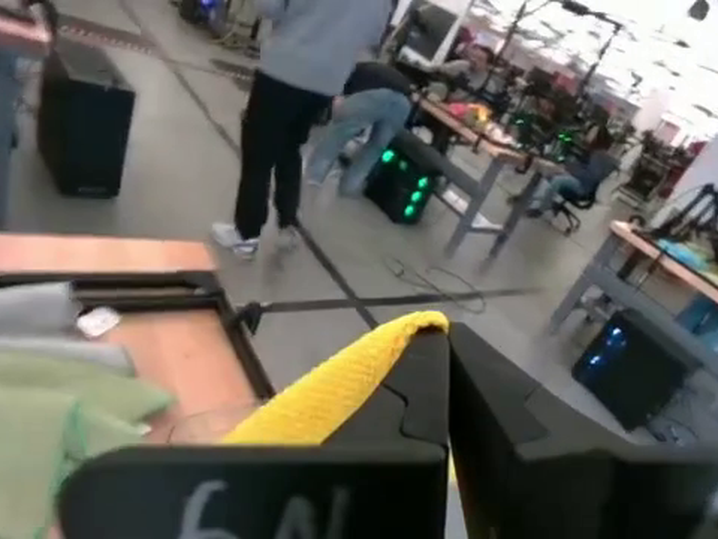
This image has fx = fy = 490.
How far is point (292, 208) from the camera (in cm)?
269.1
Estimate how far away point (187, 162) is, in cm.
304.4
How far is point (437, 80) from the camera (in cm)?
394.1
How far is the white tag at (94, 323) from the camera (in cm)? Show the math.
Actual size ~ 5.5 cm
Edges: (81, 332), (115, 309)
Size in the image = sqrt((115 - 81)**2 + (332 - 309)**2) = 41 px
Depth = focal length * actual size / size in the image = 490 * 5.5 / 41 = 65.7 cm
